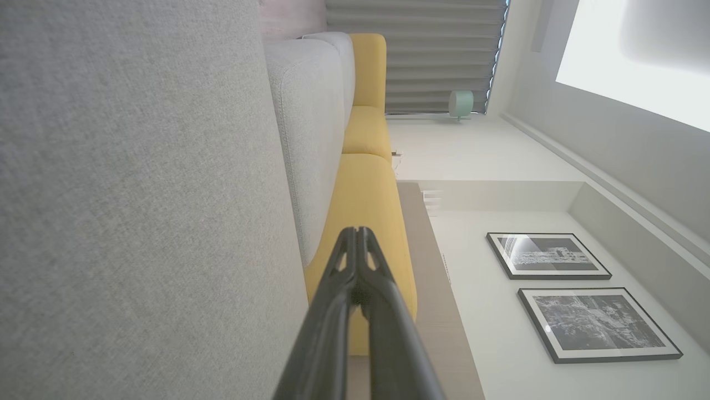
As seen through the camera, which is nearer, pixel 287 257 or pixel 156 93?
pixel 156 93

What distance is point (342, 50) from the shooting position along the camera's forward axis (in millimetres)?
1692

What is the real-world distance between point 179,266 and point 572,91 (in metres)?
3.34

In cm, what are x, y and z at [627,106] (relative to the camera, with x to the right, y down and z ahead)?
(203.4, -78.5, 192.1)

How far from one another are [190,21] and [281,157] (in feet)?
0.80

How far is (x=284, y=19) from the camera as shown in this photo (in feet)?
5.14

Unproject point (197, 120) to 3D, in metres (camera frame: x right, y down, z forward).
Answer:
(-0.115, -0.067, 0.196)

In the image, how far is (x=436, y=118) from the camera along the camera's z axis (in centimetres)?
348.6

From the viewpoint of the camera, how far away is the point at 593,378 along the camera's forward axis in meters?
1.13

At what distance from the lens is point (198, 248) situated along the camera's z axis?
0.20 m

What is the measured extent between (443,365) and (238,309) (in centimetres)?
90.6

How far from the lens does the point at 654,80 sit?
1.74 meters

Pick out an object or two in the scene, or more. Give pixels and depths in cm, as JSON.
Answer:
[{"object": "yellow cushion", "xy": [366, 194], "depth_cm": 128.1}]

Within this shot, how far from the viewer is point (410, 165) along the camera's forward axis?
90.33 inches

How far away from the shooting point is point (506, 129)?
3.12 meters

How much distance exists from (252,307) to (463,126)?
11.222 ft

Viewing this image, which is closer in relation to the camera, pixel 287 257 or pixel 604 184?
pixel 287 257

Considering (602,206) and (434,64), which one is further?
(434,64)
